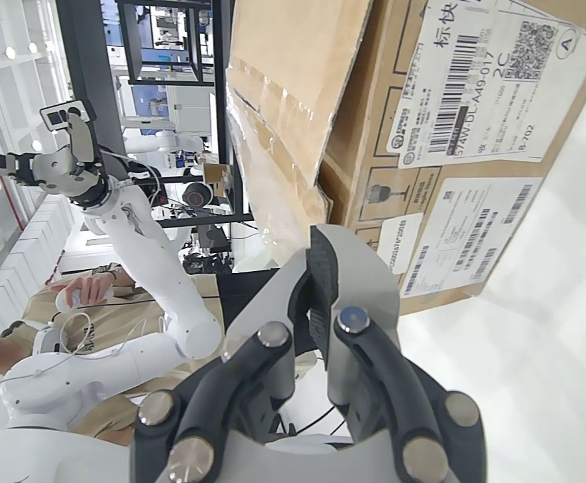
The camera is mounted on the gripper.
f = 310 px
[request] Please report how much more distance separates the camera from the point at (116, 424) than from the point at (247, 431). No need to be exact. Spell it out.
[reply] thirty inches
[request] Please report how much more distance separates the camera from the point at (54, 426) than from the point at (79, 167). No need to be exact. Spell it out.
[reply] three inches
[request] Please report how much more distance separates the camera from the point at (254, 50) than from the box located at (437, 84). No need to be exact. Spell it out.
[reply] five inches
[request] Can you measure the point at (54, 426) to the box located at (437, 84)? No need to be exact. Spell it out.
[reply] twenty-seven inches
